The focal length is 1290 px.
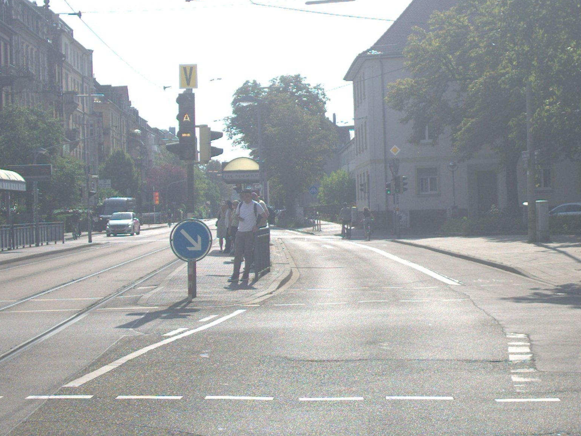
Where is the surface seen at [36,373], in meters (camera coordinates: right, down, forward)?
(-2.30, 1.40, 11.69)

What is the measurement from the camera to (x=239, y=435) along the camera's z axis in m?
8.51

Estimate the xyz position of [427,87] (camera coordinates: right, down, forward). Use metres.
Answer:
(7.39, -6.98, 69.13)

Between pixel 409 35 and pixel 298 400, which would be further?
pixel 409 35

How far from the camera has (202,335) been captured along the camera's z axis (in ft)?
49.8

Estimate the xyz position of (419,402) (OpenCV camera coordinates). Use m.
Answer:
(0.99, 1.40, 9.84)

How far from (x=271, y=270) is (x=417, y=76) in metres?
51.5

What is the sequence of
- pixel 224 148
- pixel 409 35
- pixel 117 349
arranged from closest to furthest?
pixel 117 349
pixel 224 148
pixel 409 35

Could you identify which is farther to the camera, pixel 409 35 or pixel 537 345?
pixel 409 35

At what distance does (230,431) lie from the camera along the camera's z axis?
8.59 metres

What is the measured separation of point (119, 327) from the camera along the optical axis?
16.1 metres

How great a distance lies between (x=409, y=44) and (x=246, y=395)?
6695 cm

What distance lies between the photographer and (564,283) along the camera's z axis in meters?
24.9

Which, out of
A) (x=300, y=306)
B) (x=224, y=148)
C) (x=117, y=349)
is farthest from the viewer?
(x=224, y=148)

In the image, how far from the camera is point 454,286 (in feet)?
80.2

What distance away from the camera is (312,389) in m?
10.7

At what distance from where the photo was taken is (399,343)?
1404 centimetres

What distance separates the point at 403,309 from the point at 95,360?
701 centimetres

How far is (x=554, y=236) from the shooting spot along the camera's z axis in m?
42.1

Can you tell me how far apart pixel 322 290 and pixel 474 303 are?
415 cm

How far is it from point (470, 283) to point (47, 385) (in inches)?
621

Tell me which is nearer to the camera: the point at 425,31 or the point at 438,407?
the point at 438,407

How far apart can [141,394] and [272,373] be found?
177 centimetres
